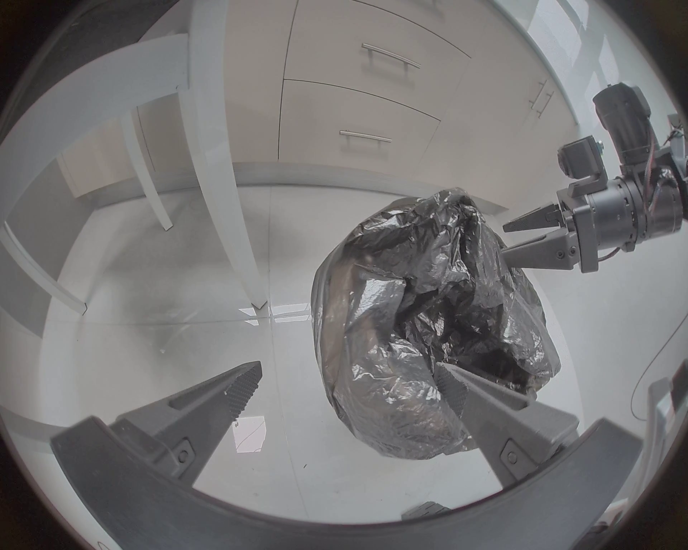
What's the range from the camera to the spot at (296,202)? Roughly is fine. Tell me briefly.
55 cm or so.

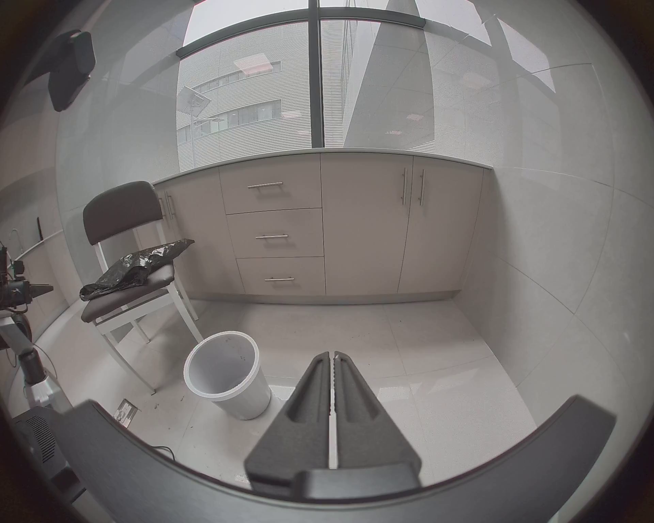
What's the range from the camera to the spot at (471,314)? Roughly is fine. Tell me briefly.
76 cm or so.

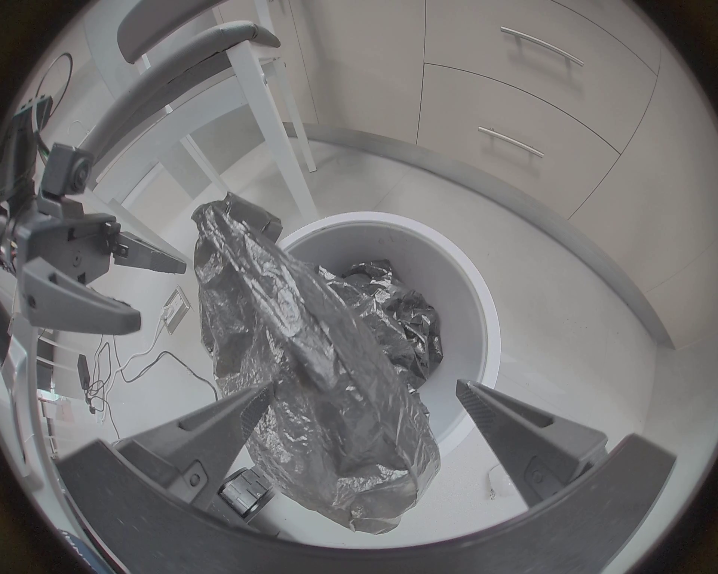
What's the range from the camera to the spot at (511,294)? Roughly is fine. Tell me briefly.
38 cm or so.

